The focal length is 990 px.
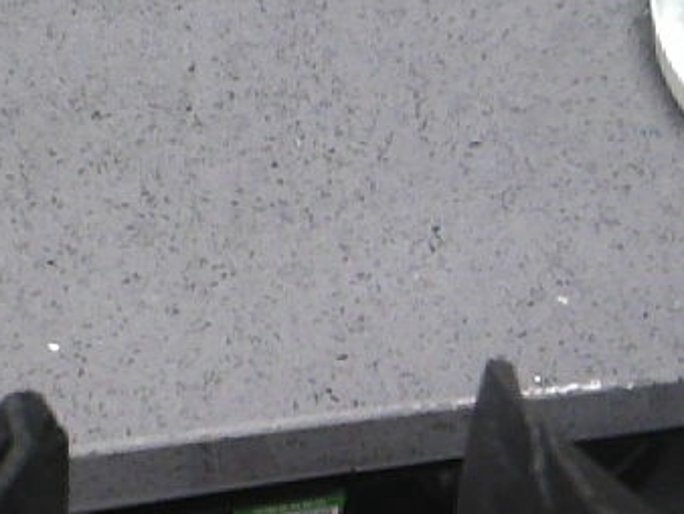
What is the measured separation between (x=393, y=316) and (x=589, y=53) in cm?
14.4

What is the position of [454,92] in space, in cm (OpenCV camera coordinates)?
(4.2, -6.2, 37.2)

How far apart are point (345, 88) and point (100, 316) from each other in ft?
0.420

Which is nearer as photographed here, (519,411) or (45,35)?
(519,411)

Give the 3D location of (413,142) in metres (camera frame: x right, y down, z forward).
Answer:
(0.026, -0.041, 0.357)

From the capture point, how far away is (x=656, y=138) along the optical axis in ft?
1.199

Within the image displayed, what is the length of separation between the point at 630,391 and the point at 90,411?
16.4 centimetres

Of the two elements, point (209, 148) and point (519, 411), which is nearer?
point (519, 411)

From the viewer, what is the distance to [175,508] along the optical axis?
0.305 m

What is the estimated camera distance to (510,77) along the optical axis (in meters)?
0.378

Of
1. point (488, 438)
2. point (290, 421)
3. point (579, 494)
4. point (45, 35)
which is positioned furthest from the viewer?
point (45, 35)

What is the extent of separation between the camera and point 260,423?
292mm

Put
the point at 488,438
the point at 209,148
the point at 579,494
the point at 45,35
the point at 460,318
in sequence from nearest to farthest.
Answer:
the point at 579,494 < the point at 488,438 < the point at 460,318 < the point at 209,148 < the point at 45,35

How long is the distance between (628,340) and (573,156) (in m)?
0.074

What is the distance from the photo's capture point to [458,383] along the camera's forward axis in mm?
305

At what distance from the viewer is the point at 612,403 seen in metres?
0.315

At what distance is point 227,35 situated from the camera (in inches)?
14.96

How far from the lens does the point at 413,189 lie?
1.133ft

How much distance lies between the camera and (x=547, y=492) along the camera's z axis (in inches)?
3.76

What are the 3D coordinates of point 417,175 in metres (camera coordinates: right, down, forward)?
(0.026, -0.029, 0.349)

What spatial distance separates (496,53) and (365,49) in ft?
0.166

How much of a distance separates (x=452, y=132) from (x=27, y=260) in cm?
15.5

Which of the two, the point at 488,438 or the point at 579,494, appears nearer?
the point at 579,494
